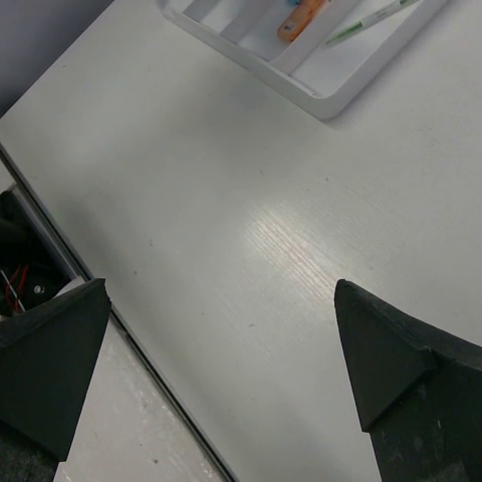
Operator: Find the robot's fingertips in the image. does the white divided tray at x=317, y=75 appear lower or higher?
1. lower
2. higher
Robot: 2
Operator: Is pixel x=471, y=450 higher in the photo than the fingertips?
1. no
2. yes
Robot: 1
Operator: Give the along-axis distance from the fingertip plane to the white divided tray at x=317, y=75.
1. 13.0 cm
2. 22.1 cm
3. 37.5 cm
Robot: 3
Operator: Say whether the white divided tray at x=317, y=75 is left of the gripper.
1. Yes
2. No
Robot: 2
